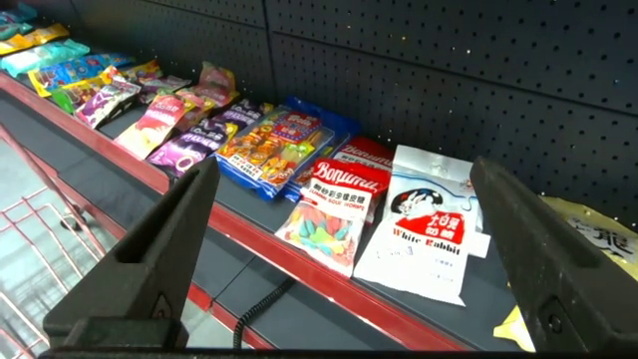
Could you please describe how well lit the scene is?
The scene is brightly lit, and the items on the shelf are easy to see.
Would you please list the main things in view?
Bagged sweets, shelf, pegboard, wire basket or cart, gripper fingers, coiled cable
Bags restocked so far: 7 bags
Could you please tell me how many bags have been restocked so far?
So far, 7 bags have been restocked.
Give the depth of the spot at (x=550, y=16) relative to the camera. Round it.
The estimated depth of the spot at (x=550, y=16) from the camera is 40 centimetres.
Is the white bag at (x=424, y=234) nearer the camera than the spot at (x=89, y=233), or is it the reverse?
When the white bag at (x=424, y=234) and the spot at (x=89, y=233) are compared by distance to the camera, the closer is the white bag at (x=424, y=234).
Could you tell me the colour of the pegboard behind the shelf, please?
Black
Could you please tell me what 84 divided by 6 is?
14
